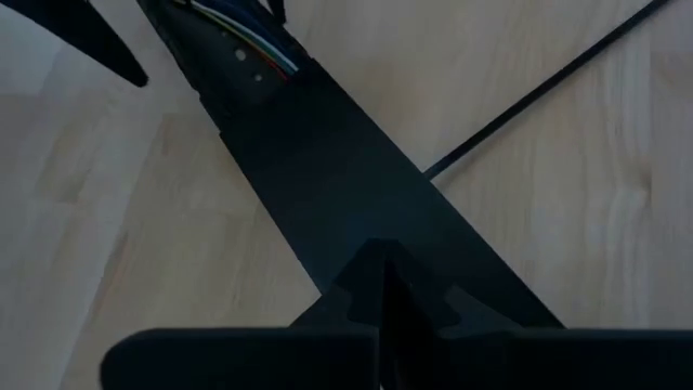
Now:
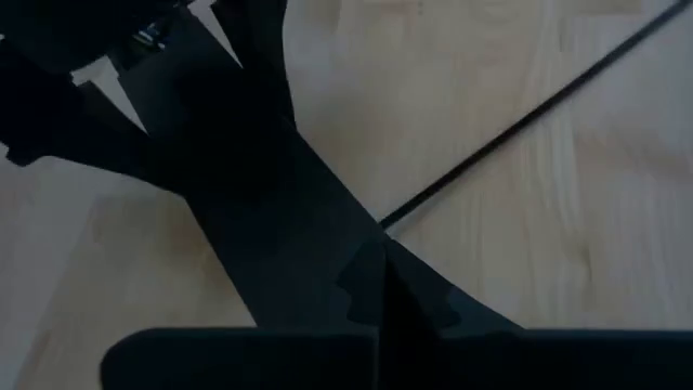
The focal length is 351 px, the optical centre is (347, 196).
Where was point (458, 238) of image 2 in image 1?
[512, 162]
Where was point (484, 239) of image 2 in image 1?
[539, 164]
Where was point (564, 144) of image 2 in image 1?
[637, 69]
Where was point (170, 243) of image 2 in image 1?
[231, 159]
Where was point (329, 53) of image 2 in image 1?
out of view
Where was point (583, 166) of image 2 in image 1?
[656, 92]
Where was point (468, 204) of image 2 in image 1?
[525, 129]
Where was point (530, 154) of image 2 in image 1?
[596, 80]
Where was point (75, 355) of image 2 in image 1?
[152, 252]
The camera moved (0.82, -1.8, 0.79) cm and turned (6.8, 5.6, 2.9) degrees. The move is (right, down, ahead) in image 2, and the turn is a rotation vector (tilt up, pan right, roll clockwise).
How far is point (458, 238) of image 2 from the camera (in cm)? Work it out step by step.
Same point in image 1: (512, 162)
Lens distortion: small
With the camera's turn undone = (512, 162) rotated by (-6.8, -5.6, -2.9) degrees = (470, 197)
Parallax in y = 197 - 238 = -41 px
Pixels from centre = 197 - 196 = 1 px
Depth = (focal length * move down - pixels from centre * move ahead) / parallax = (351 * (-1.8) - 1 * 0.79) / (-41) = (-631.8 - 0.79) / (-41) = -632.59 / (-41) = 15.4 cm
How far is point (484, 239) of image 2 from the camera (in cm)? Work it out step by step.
Same point in image 1: (539, 164)
Lens distortion: small
With the camera's turn undone = (539, 164) rotated by (-6.8, -5.6, -2.9) degrees = (495, 198)
Parallax in y = 198 - 239 = -41 px
Pixels from centre = 198 - 196 = 2 px
Depth = (focal length * move down - pixels from centre * move ahead) / parallax = (351 * (-1.8) - 2 * 0.79) / (-41) = (-631.8 - 1.58) / (-41) = -633.38 / (-41) = 15.4 cm
